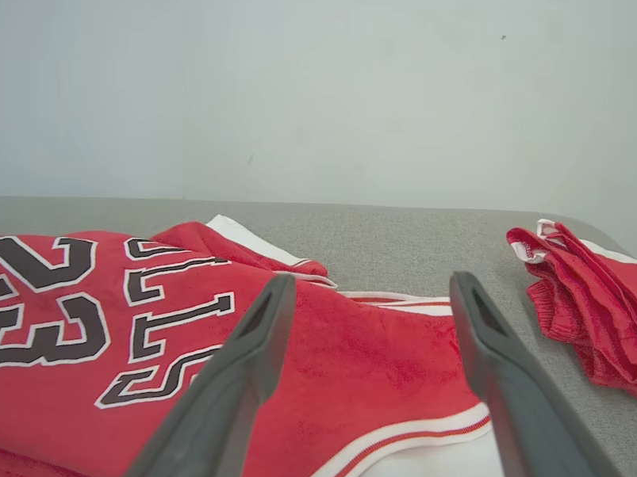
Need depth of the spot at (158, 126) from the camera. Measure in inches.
The spot at (158, 126) sits about 25.9in away.
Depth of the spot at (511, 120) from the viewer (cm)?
Estimated at 59.0cm.
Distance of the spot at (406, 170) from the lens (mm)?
643mm.
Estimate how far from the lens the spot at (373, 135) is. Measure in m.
Its depth is about 0.626m.
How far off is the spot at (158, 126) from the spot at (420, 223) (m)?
Close to 0.447m.
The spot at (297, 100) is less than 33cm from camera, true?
no
